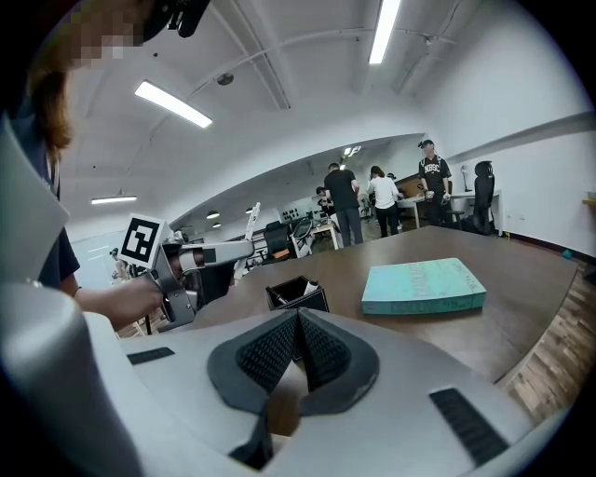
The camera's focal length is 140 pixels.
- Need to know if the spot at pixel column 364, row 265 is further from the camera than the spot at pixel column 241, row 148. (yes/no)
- no
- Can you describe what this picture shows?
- A fisheye view over a gripper shows a brown table with a teal book and a small black container on it, a person beside it holding a device with a black-and-white square marker, and several people standing in the bright room behind.
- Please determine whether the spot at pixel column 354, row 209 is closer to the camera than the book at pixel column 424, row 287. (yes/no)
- no
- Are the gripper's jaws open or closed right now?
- The gripper looks nearly closed, with its fingertips close together.
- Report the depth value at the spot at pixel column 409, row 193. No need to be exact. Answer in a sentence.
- From the viewpoint of this photo, the spot at pixel column 409, row 193 is 12 feet away.
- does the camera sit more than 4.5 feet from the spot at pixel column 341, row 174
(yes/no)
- yes
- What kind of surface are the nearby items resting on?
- A brown tabletop
